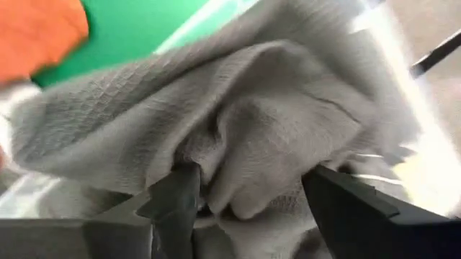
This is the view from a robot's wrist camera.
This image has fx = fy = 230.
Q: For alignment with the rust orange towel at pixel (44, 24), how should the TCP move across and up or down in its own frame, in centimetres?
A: In the gripper's frame, pointing the fingers straight at the rust orange towel at pixel (44, 24) calls for a shift of 18.0 centimetres left and 7.2 centimetres up.
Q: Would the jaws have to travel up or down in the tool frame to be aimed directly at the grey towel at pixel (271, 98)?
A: For pointing at the grey towel at pixel (271, 98), the required vertical shift in the tool frame is up.
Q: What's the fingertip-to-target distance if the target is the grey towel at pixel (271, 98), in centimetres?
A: The grey towel at pixel (271, 98) is 3.4 centimetres away.
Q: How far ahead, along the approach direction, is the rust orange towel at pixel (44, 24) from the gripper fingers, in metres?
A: About 0.129 metres.
